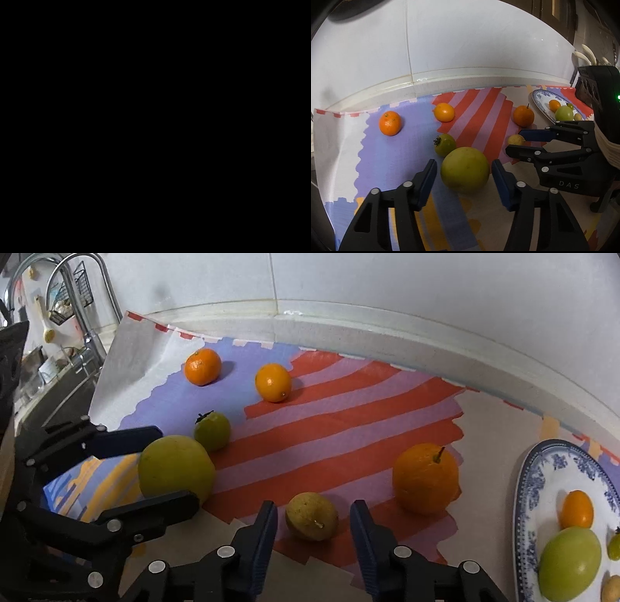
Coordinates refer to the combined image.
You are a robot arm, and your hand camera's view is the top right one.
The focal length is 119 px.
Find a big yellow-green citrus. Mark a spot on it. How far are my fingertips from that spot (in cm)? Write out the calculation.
Where the fingertips would meet: pixel (464, 162), depth ≈ 13.1 cm
Big yellow-green citrus: pixel (465, 170), depth ≈ 9.5 cm
Ahead = object depth − fingertip depth = 9.5 − 13.1 = -3.6 cm
Right of the fingertips ≈ 0.1 cm
Down from the fingertips ≈ -0.3 cm
Distance = √(ahead² + right² + down²) = √((-3.6)² + 0.1² + (-0.3)²) = 3.6 cm
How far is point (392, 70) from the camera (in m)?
0.182
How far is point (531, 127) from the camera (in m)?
0.201
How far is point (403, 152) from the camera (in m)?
0.152
